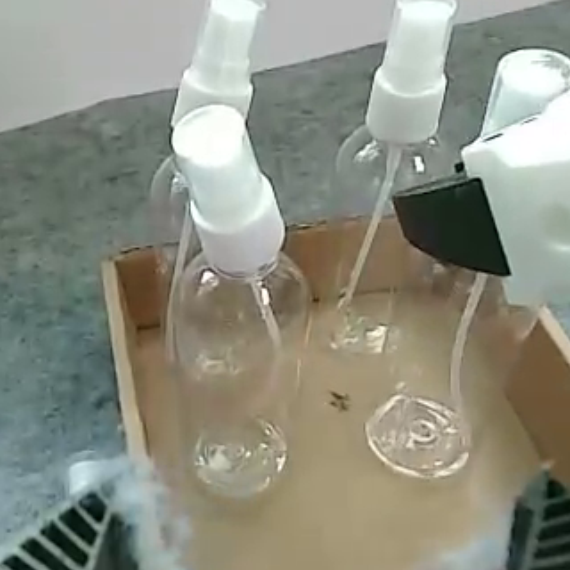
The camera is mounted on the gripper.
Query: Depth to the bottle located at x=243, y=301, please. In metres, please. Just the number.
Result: 0.227
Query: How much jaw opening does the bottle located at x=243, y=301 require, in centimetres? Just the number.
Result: 4.0
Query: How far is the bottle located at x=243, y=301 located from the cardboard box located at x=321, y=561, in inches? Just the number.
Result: 3.8
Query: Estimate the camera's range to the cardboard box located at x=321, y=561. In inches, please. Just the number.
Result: 10.6
